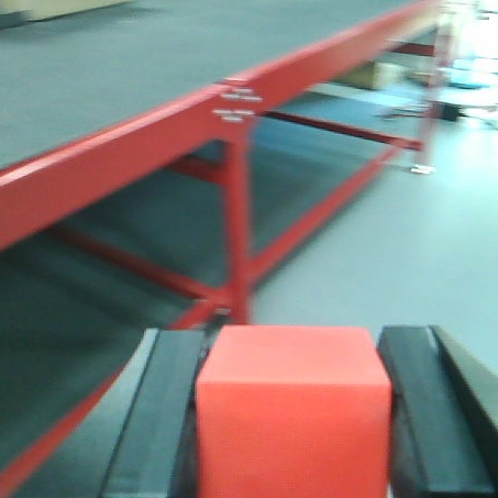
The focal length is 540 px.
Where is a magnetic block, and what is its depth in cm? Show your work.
Location: (292, 399)
Opposite edges: (197, 412), (389, 412)
Size in the image = 389 − 197 = 192 px
Real size ≈ 3.4 cm
Depth = focal length × real size ÷ size in the image = 540 × 3.4 ÷ 192 = 9.6 cm
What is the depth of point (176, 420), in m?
0.089
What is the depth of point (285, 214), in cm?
211.2
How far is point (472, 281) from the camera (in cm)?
173.7
